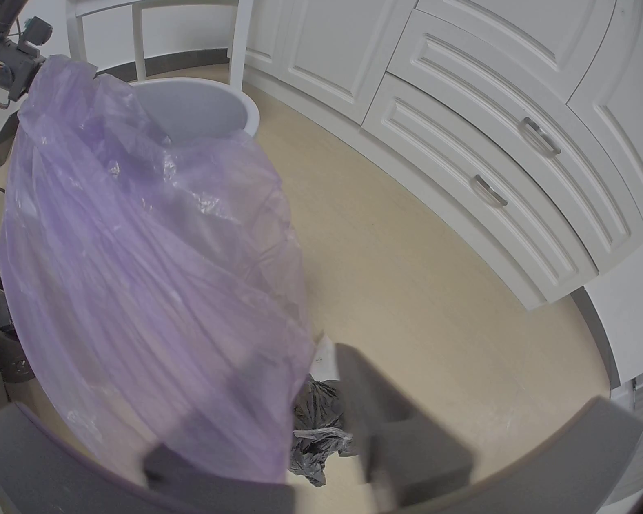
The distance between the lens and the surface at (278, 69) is 60 cm.
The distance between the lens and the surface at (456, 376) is 35 cm.
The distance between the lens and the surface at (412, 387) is 32 cm.
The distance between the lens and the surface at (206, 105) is 19 cm.
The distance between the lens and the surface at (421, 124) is 46 cm.
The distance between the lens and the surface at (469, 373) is 36 cm.
